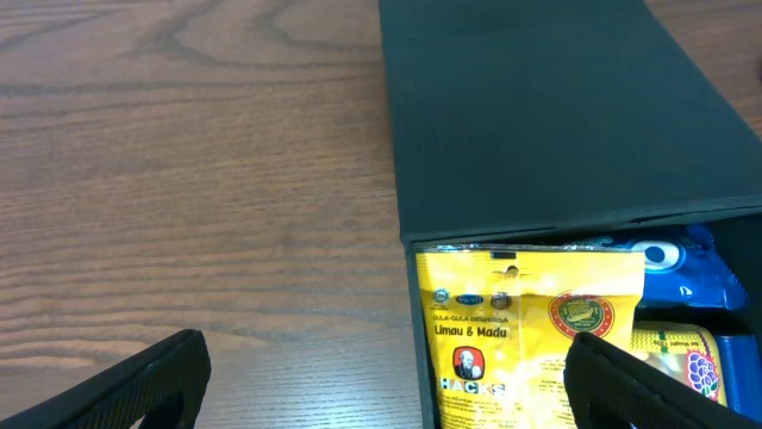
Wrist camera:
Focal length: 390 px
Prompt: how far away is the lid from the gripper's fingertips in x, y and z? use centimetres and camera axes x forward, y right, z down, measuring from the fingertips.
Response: [13.5, 11.1, -8.5]

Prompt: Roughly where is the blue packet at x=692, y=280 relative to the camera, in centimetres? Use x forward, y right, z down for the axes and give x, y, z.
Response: [22.8, 18.4, 3.9]

